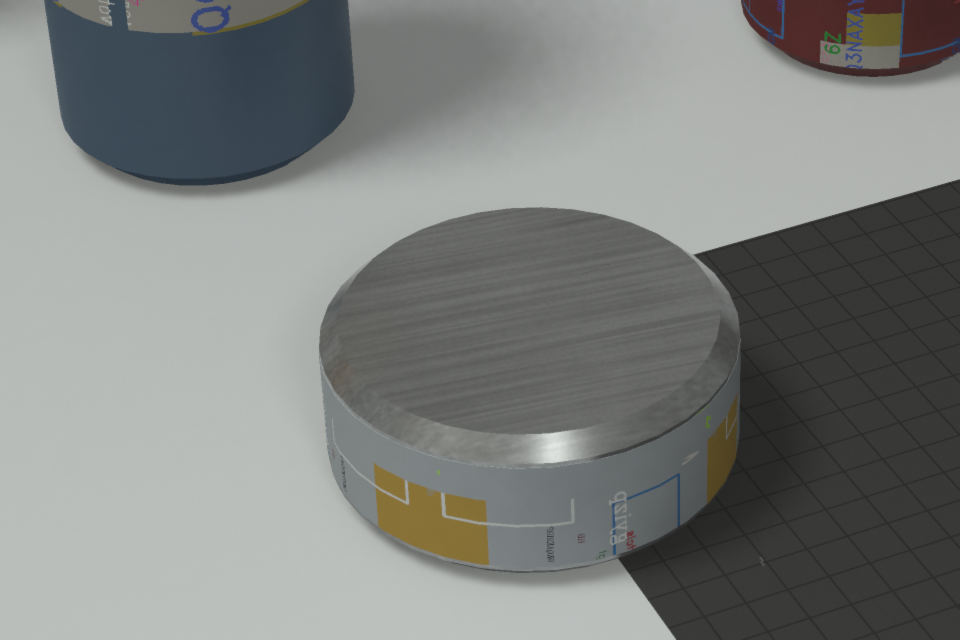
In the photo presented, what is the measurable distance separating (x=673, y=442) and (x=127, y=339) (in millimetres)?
142

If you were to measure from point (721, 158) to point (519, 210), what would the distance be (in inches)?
3.65

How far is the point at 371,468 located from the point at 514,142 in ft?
0.495

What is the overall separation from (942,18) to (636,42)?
7.9 cm

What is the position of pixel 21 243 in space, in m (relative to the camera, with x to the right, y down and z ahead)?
(-0.106, -0.018, 0.689)

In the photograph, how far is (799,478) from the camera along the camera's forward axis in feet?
1.997

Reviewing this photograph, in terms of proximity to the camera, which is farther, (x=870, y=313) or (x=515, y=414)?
(x=870, y=313)

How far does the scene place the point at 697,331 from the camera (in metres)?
0.592

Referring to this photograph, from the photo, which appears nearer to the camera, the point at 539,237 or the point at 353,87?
the point at 539,237

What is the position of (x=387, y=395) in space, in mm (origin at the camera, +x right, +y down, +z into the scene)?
(-18, 15, 579)

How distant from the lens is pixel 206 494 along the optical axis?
24.12 inches

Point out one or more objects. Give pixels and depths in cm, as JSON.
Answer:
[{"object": "can", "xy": [531, 389], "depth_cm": 57.9}]

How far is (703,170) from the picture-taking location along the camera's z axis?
70.2 cm

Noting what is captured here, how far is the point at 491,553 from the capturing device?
58.1cm

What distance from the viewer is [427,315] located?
23.61 inches

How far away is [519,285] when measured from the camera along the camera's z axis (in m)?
0.607

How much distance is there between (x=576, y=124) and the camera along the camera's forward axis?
0.720 metres

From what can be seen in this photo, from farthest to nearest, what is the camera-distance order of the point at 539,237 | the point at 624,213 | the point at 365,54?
1. the point at 365,54
2. the point at 624,213
3. the point at 539,237
